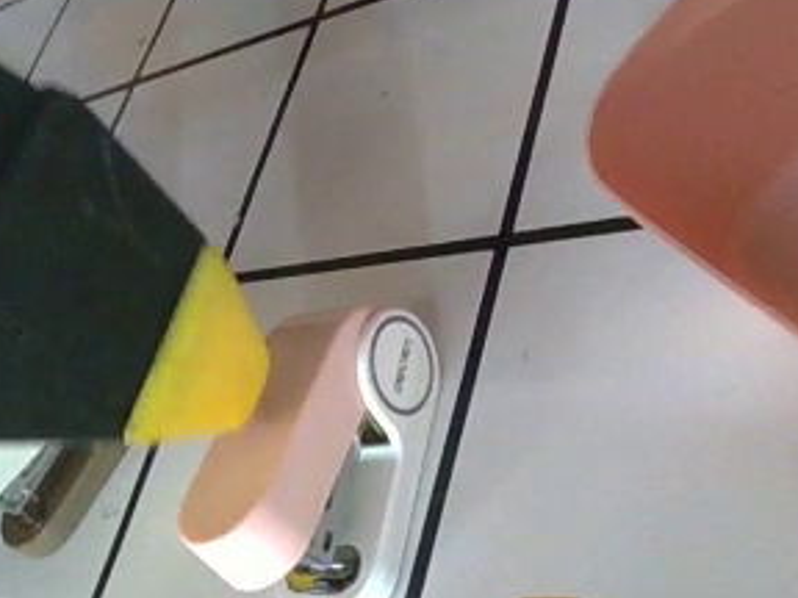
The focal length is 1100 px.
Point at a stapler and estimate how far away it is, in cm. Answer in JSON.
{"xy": [303, 496], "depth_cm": 20.5}
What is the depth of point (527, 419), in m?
0.220
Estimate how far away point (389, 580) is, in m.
0.218
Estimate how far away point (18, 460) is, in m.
0.283
